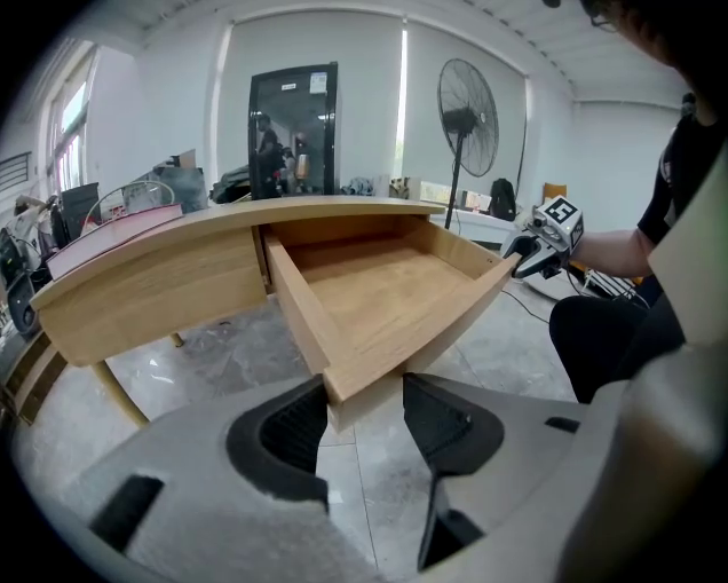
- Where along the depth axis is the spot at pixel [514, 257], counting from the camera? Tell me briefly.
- The camera is separated from the spot at pixel [514, 257] by 24.8 centimeters.
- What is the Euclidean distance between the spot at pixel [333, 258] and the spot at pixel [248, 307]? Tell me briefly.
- From the spot at pixel [333, 258] to the spot at pixel [248, 307] it is 15.5 centimeters.
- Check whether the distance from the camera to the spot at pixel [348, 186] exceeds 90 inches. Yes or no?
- no
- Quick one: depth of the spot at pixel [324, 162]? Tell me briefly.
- Relative to the camera, the spot at pixel [324, 162] sits at a depth of 61.5 centimeters.
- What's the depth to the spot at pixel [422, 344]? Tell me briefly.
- From the viewpoint of this photo, the spot at pixel [422, 344] is 9.5 centimeters away.
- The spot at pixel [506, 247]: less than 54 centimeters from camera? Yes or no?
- yes
